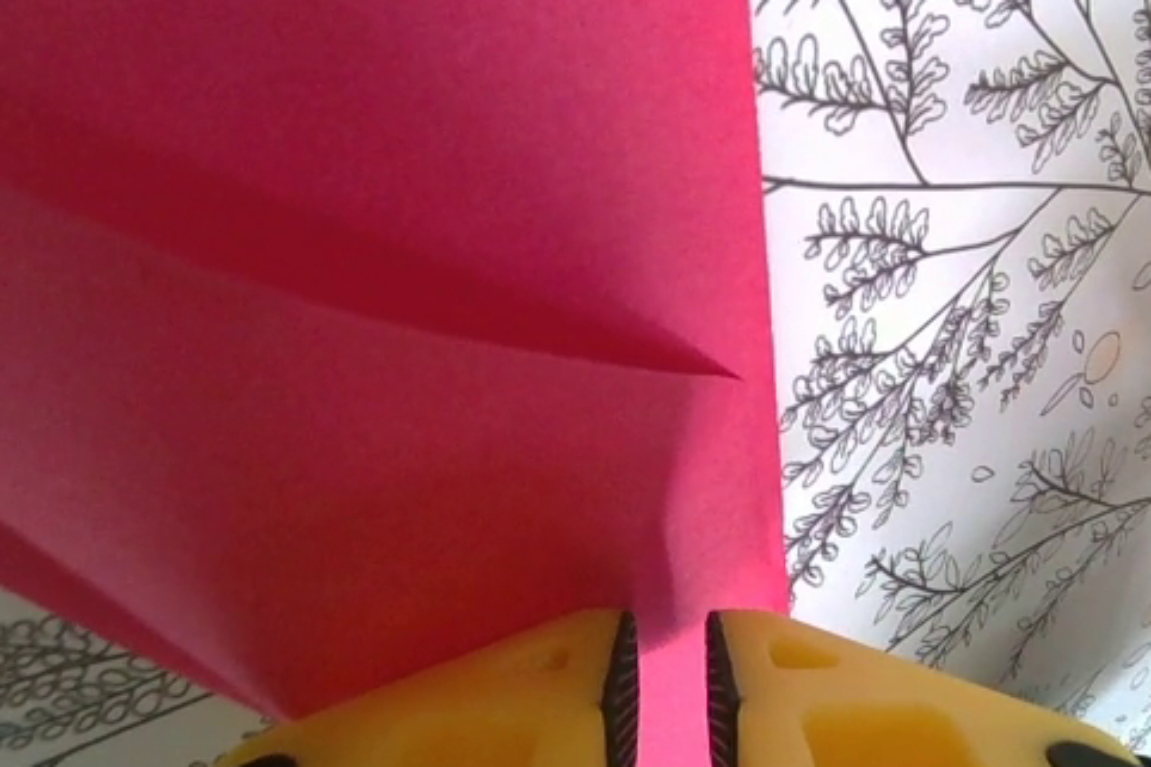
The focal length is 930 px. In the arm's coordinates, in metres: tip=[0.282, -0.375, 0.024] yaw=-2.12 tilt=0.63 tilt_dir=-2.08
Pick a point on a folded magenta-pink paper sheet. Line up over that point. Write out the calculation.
Folded magenta-pink paper sheet: at (314, 91)
Where the gripper would land: (646, 620)
Error right in the picture ≈ -0.024 m
Error up in the picture ≈ 0.058 m
Picture right, in the arm's axes = (cos(yaw), sin(yaw)) = (cos(-2.12), sin(-2.12)) = (-0.522, -0.853)
Picture up, in the arm's axes = (-sin(yaw), cos(yaw)) = (0.853, -0.522)
Move = error right * picture right + error up * picture up = -0.024 * (-0.522, -0.853) + 0.058 * (0.853, -0.522) = (0.062, -0.010) m
Goal = tip + move = (0.282, -0.375) + (0.062, -0.010) = (0.344, -0.385) m
Distance to move = sqrt(0.062^2 + (-0.010)^2) = 0.063 m
Lined up before moving (within 0.02 m)? 0.063 >= 0.02, so no
